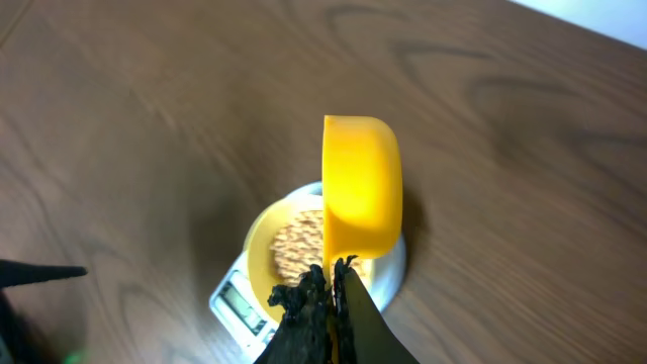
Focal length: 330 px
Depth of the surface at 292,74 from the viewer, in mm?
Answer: 427
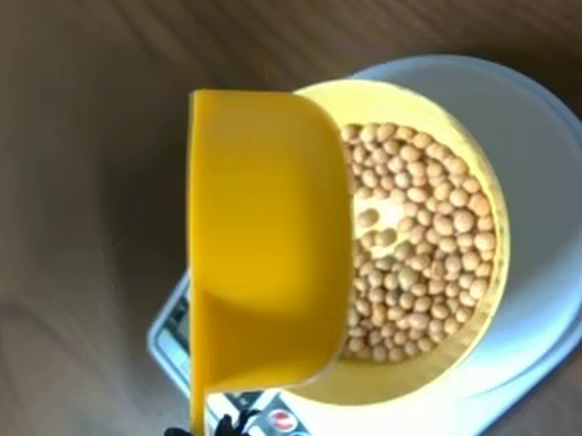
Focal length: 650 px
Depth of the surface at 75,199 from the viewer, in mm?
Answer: 408
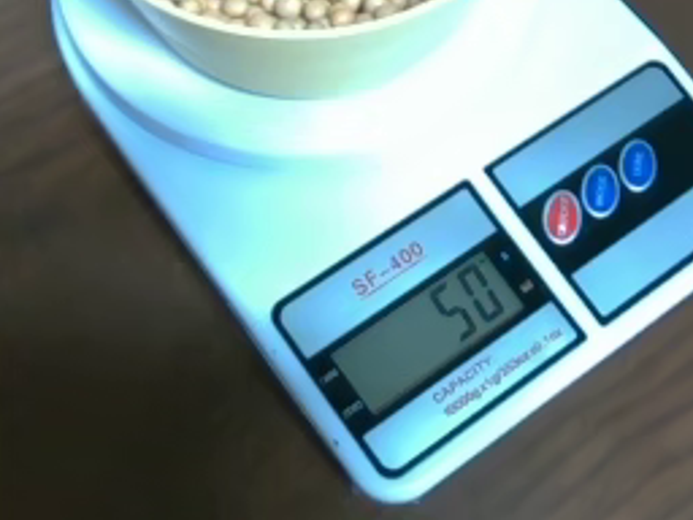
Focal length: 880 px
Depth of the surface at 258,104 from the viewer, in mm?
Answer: 242
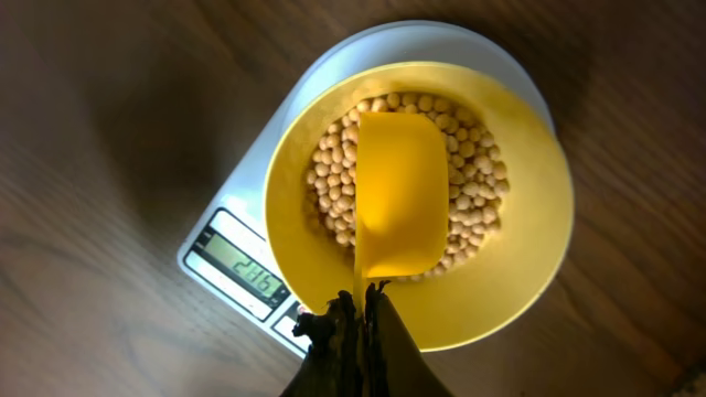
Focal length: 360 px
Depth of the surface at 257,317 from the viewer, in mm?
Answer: 240
